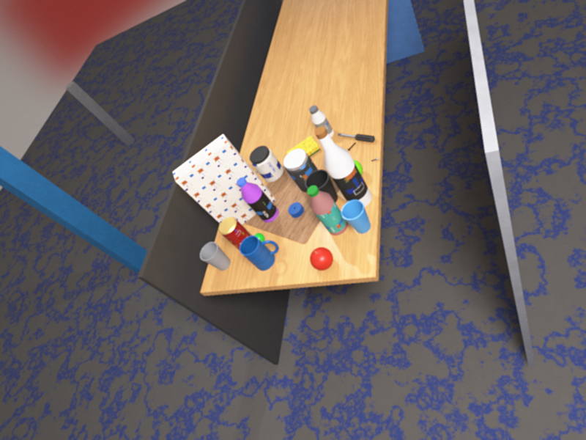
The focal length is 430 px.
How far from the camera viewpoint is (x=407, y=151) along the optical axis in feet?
7.62

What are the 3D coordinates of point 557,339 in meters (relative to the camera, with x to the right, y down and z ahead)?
(0.936, 0.421, 1.506)

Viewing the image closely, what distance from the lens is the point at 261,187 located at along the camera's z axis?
1412 millimetres

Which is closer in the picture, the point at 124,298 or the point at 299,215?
the point at 299,215

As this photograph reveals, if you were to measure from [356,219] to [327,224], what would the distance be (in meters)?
0.10

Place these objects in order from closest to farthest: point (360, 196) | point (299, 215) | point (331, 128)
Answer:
point (360, 196), point (299, 215), point (331, 128)

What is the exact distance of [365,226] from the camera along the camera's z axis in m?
1.20

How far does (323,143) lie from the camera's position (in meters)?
1.10

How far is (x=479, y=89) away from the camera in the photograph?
777mm

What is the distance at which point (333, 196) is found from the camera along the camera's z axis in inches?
51.72

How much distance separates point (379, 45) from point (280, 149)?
0.59 metres

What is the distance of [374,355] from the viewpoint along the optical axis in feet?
5.83

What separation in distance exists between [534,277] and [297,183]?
102.1 centimetres

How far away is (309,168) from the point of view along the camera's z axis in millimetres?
1342

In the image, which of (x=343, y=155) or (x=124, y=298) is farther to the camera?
(x=124, y=298)

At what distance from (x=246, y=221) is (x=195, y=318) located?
1101 millimetres

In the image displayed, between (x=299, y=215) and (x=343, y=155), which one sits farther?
(x=299, y=215)

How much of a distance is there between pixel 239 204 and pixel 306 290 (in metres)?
0.84

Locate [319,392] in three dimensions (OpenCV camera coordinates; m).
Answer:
(0.113, 0.728, 1.796)

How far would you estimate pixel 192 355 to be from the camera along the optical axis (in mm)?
2223

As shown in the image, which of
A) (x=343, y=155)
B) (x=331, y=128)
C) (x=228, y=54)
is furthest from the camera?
(x=228, y=54)

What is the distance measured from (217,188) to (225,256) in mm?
220

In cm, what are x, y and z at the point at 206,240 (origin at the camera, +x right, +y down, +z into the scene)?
(-33.1, 8.0, 163.7)
